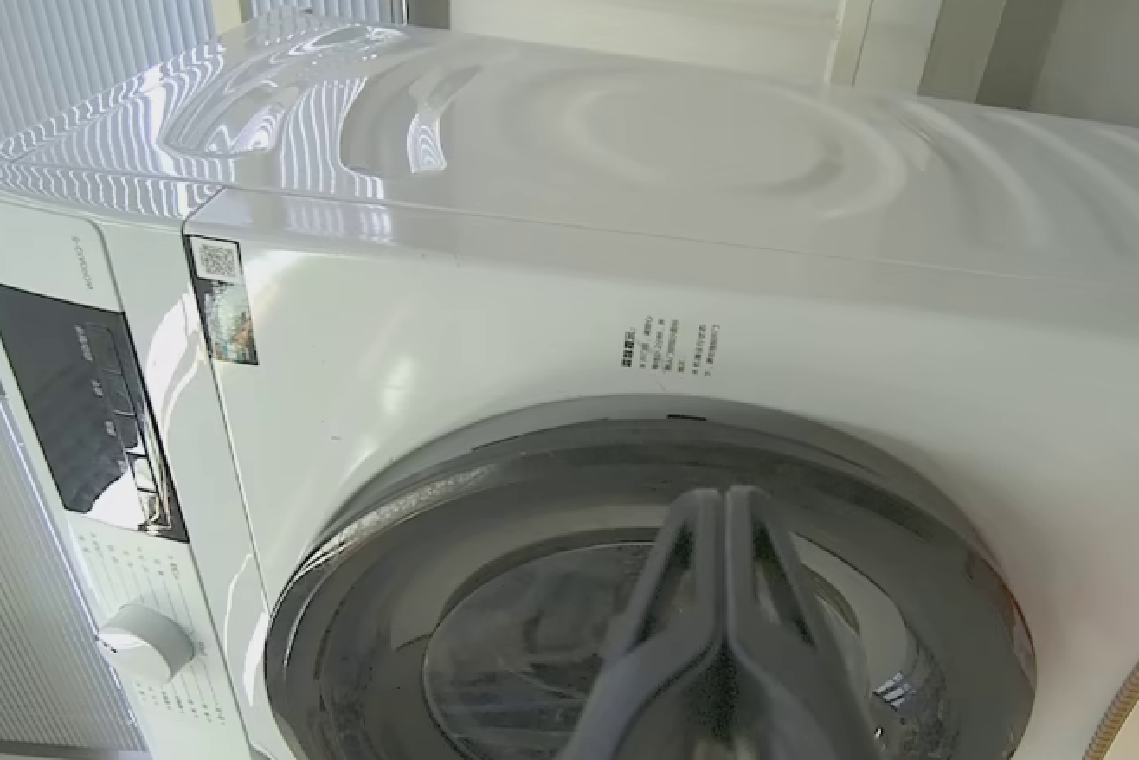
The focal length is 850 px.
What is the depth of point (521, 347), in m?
0.409
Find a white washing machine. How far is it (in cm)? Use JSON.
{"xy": [431, 289], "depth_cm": 39.6}
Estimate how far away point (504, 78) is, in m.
0.571
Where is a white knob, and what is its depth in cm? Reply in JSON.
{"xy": [148, 650], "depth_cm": 48.6}
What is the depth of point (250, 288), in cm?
39.5
